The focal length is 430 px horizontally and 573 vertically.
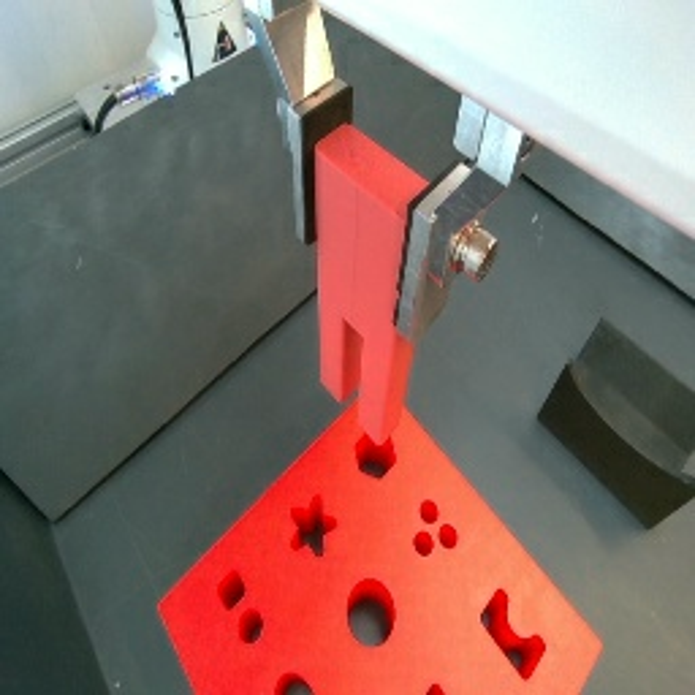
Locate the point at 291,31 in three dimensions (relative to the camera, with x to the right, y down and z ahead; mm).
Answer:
(-13, -66, 116)

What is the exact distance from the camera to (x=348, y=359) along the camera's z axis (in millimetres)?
187

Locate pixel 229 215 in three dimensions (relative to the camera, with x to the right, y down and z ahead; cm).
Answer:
(-11.5, -10.6, 44.5)

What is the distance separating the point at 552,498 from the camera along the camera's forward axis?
0.393 meters

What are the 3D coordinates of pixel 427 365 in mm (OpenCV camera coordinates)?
(95, 12, 460)

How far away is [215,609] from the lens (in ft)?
1.015

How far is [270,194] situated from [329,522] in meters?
0.271

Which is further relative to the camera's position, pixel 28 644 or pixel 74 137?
pixel 74 137

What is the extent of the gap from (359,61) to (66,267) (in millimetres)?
324

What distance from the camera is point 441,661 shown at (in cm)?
29.3

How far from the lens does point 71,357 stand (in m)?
0.382

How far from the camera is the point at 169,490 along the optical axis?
402 millimetres

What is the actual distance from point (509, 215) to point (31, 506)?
0.588 metres

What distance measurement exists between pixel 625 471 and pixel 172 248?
0.448 metres

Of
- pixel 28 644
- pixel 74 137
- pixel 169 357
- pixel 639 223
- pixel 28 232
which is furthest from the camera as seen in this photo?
pixel 74 137

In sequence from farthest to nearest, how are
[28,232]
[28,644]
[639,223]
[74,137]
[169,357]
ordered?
1. [74,137]
2. [639,223]
3. [169,357]
4. [28,232]
5. [28,644]

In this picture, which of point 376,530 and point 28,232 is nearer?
point 376,530

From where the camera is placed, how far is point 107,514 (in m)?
0.392

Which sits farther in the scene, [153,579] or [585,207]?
[585,207]

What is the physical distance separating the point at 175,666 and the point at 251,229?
31.4cm

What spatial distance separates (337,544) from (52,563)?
9.79 inches

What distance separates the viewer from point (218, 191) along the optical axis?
1.438ft

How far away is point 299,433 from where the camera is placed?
0.426 m
